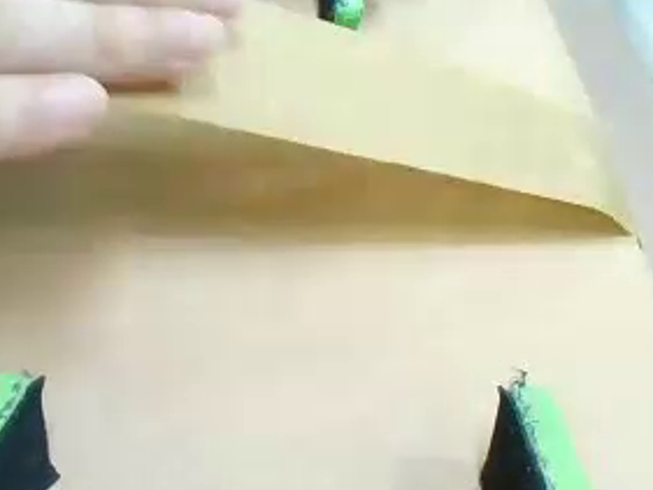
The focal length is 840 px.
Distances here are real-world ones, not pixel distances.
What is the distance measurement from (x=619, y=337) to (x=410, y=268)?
0.170ft

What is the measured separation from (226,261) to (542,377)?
7.2 centimetres

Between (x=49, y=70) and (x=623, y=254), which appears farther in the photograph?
(x=623, y=254)

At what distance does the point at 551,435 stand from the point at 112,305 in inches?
3.61

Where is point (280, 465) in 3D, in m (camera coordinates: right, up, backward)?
(-0.008, -0.041, -0.152)

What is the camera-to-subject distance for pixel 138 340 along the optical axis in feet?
0.538

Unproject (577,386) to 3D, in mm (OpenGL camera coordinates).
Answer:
(54, -30, -174)

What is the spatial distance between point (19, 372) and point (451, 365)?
0.287 ft

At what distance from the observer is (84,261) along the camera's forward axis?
172 millimetres

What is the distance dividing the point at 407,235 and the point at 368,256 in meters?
0.012

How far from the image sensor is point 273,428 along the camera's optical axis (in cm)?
15.7

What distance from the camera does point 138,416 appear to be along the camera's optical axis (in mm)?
153

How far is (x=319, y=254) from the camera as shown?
0.185m

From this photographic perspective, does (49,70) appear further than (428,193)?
No

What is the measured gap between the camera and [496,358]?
0.577 feet

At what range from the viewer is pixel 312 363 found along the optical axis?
168mm

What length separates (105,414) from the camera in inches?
5.95

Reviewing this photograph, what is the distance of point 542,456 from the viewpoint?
12.2 centimetres

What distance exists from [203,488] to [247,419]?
1.7cm

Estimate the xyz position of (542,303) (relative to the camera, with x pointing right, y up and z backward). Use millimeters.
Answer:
(50, -13, -188)
